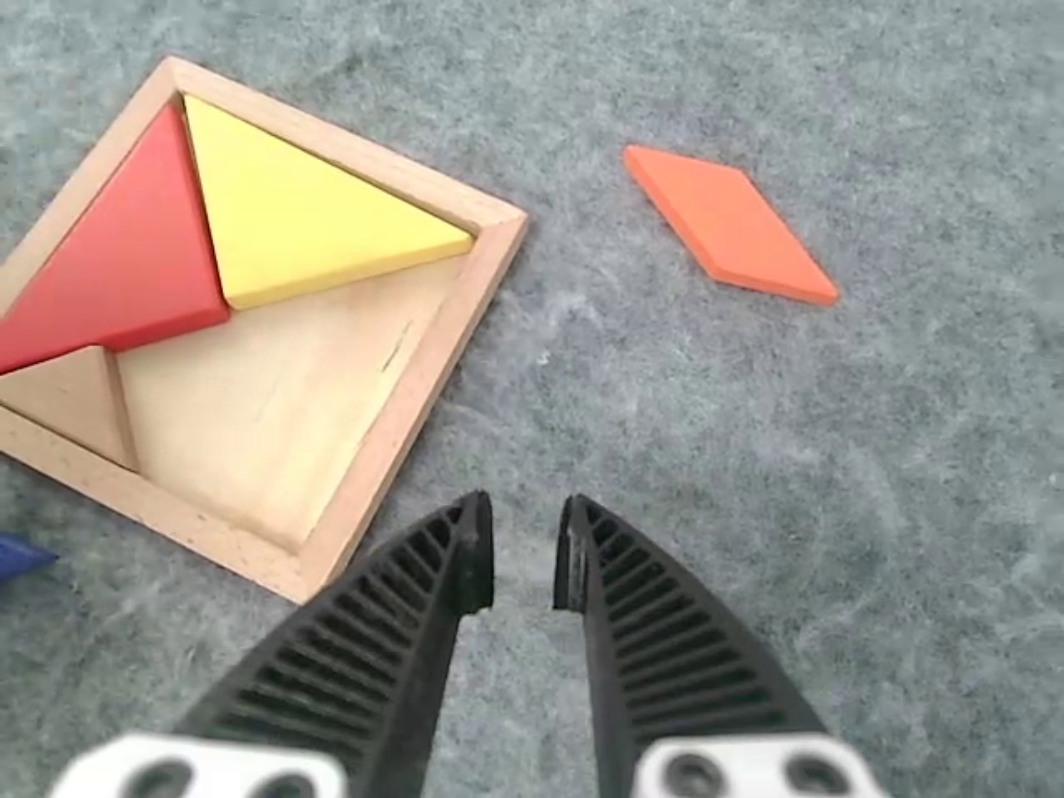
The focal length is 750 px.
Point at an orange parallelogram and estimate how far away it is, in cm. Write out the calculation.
Location: (730, 223)
Edges: (692, 254), (764, 197)
Apparent span = sqrt((764 - 692)**2 + (254 - 197)**2) = 92 px
True span ~ 2.9 cm
Depth = focal length * true span / apparent span = 750 * 2.9 / 92 = 23.6 cm
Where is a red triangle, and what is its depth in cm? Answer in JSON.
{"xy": [125, 268], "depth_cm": 20.8}
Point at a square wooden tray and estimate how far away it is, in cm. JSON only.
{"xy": [409, 431], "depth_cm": 19.9}
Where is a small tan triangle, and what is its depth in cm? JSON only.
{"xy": [73, 399], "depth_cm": 19.8}
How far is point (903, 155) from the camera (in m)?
0.238
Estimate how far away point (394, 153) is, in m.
0.233
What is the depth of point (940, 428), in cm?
21.1
